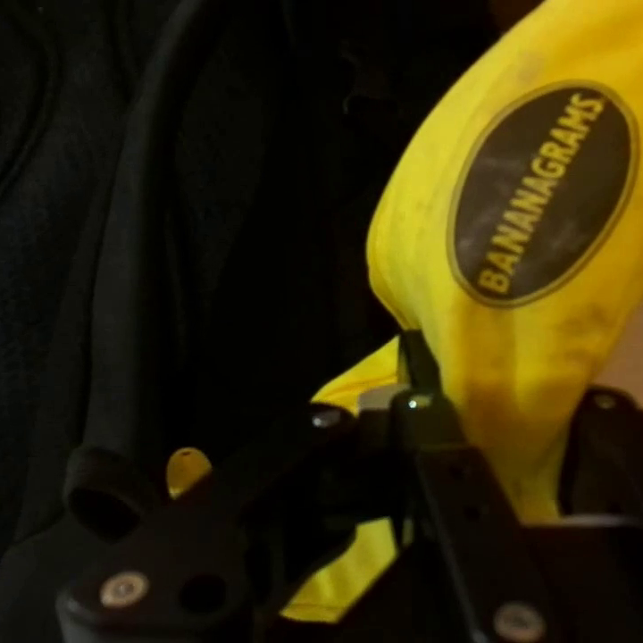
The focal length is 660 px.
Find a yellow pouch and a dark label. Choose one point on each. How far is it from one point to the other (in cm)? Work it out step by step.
Yellow pouch: at (522, 224), depth ~ 11.9 cm
Dark label: at (546, 181), depth ~ 11.7 cm
Gap across the image ~ 0.8 cm
Depth gap = 11.9 - 11.7 = 0.2 cm
Distance = sqrt(gap across the image**2 + depth gap**2) = sqrt(0.8**2 + 0.2**2) = 0.8 cm
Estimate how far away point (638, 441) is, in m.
0.110
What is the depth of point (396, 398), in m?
0.129
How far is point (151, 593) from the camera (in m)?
0.080
